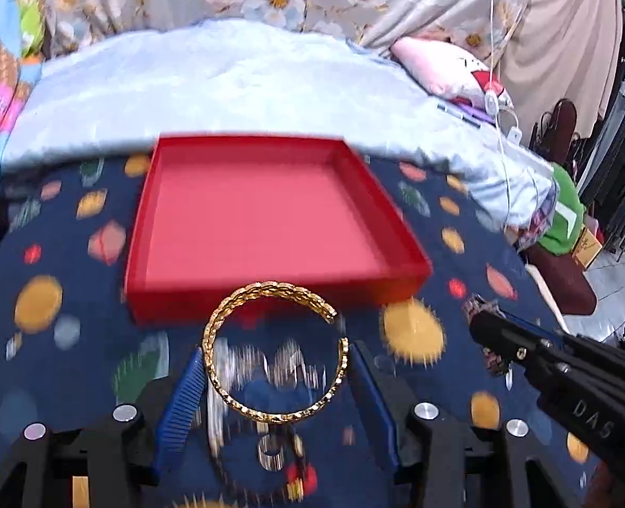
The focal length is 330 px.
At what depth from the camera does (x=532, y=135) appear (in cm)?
100.8

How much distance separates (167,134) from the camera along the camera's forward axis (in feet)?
1.142

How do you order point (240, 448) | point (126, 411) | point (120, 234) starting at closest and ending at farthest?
point (126, 411) < point (240, 448) < point (120, 234)

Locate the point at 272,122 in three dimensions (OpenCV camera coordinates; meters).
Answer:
(-0.056, -0.194, 0.452)

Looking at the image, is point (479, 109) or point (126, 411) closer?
point (126, 411)

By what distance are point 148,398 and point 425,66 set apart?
1.161 metres

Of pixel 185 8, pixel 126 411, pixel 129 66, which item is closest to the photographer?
pixel 126 411

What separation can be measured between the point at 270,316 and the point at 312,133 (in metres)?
0.303

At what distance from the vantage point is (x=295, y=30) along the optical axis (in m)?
0.992

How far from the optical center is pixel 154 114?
41.0 cm

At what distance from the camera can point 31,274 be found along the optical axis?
0.225 m

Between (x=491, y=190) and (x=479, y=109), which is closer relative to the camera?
(x=491, y=190)

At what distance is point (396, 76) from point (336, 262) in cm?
92.7

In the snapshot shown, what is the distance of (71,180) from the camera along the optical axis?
1.093 ft

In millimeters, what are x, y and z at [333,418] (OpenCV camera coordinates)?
(17, 116, 210)

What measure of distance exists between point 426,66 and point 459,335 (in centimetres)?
97.3

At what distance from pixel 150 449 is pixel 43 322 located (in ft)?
0.767

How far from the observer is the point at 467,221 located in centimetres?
44.2

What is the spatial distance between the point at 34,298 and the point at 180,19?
1080 mm

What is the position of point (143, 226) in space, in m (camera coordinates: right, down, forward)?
(-0.147, -0.025, 0.257)

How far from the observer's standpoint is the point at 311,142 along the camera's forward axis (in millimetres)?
413

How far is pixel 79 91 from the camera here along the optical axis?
0.440 meters
